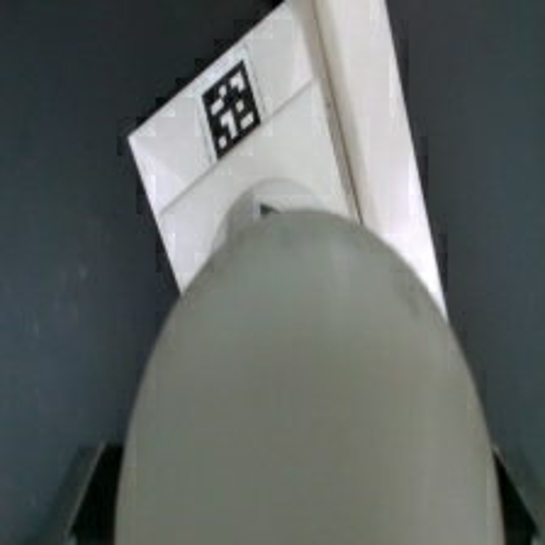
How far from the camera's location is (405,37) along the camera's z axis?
0.612ft

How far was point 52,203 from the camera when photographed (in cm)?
17.8

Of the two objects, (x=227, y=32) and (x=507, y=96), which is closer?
(x=227, y=32)

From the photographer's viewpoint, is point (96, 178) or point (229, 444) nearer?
point (229, 444)

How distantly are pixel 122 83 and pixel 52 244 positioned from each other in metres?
0.055

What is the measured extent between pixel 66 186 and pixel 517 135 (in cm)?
22.5

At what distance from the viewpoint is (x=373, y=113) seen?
0.159 meters

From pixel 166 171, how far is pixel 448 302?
0.508 ft

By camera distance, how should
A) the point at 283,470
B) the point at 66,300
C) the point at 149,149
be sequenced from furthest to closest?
the point at 66,300, the point at 149,149, the point at 283,470

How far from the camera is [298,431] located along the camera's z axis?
6.5 cm

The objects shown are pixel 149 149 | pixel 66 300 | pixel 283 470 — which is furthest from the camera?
pixel 66 300

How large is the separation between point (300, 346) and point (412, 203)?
11.6 centimetres

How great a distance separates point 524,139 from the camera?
20.3cm

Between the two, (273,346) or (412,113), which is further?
(412,113)

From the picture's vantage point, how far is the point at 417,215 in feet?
0.557

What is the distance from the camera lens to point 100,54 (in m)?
0.170

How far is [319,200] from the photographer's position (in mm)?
128

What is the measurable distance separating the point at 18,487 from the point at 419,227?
0.212m

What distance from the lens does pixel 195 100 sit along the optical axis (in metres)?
0.165

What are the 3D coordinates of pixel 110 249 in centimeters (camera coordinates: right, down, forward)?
(-7.9, -0.5, 18.5)

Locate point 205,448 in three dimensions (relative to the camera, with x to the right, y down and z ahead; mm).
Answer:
(-12, 17, 66)

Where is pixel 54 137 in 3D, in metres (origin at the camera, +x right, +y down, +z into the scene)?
(-0.100, -0.033, 0.173)

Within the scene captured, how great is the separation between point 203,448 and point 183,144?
0.370ft
